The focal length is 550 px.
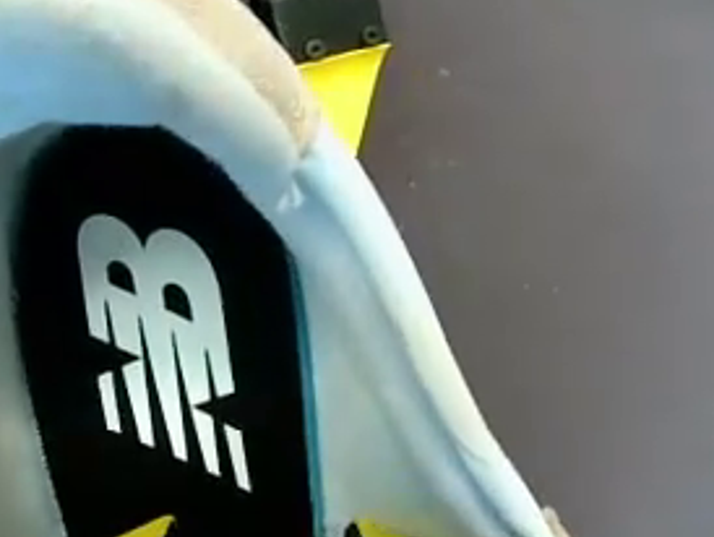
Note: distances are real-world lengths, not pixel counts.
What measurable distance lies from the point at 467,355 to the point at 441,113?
2.83 inches

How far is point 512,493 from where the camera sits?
81 millimetres

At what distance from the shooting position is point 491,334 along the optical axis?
0.16 m

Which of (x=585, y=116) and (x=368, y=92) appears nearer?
(x=368, y=92)

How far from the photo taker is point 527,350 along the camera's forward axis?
0.537ft

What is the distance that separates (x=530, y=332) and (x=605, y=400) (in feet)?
0.13

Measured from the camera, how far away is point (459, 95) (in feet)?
0.53

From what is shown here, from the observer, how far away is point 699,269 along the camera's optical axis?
7.14 inches

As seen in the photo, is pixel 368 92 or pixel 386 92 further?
pixel 386 92

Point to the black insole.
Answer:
(165,358)

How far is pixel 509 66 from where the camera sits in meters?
0.16

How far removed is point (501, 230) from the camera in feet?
0.53

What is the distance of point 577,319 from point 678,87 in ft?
0.34

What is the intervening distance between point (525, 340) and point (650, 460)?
0.08 metres

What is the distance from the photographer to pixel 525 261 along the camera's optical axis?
0.538 feet

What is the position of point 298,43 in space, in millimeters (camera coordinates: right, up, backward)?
(-9, 40, -91)

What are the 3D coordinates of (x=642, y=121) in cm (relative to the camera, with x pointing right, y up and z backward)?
(10.5, 5.5, -17.6)

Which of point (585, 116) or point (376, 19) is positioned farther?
point (585, 116)
